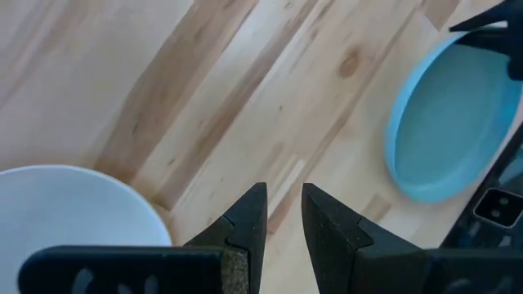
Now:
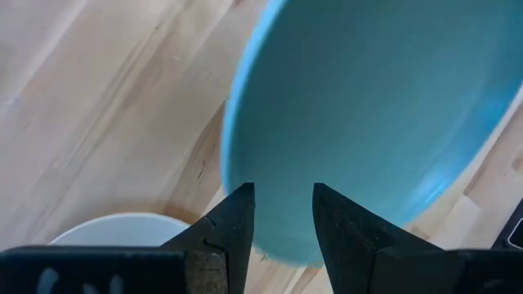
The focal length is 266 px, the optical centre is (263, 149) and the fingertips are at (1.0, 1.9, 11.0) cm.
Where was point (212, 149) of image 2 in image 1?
[149, 101]
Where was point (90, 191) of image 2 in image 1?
[7, 140]
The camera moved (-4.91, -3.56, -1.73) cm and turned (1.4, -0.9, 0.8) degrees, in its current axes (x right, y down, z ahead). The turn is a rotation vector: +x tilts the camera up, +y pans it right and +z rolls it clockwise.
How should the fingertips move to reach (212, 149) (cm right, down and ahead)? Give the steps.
Same point in image 1: (149, 101)
Lens distortion: small
With the camera's turn undone = (149, 101) rotated by (-1.4, 0.9, -0.8) degrees = (154, 110)
Parallax in x = 154 - 212 = -58 px
Pixels from centre = 154 - 263 = -109 px
Depth = (focal length * move right - pixels from centre * move ahead) / parallax = (266 * (-4.91) - (-109) * (-1.73)) / (-58) = (-1306.06 - 188.57) / (-58) = -1494.63 / (-58) = 25.8 cm
Right of the camera = (x - centre x) * depth / focal length = (212 - 263) * 25.8 / 266 = -4.9 cm
Down from the camera = (y - centre y) * depth / focal length = (149 - 149) * 25.8 / 266 = 0.0 cm
From the fingertips = (right, down, depth) - fingertips = (-4.9, 0.0, 25.8) - (1.0, 1.9, 11.0) = (-5.9, -1.9, 14.8) cm
Would the fingertips close on that exact spot? no
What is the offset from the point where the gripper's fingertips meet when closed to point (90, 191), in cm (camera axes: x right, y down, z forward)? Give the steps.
Same point in image 1: (7, 140)
Lens distortion: small
With the camera's turn undone = (7, 140) rotated by (-1.4, 0.9, -0.8) degrees = (15, 150)
Parallax in x = 15 - 90 = -75 px
Pixels from centre = 15 - 263 = -248 px
Depth = (focal length * move right - pixels from centre * move ahead) / parallax = (266 * (-4.91) - (-248) * (-1.73)) / (-75) = (-1306.06 - 429.04) / (-75) = -1735.1 / (-75) = 23.1 cm
Right of the camera ≈ -15.2 cm
Down from the camera ≈ 3.7 cm
From the fingertips = (right, down, depth) - fingertips = (-15.2, 3.7, 23.1) - (1.0, 1.9, 11.0) = (-16.2, 1.8, 12.1) cm
Would the fingertips close on that exact spot? no
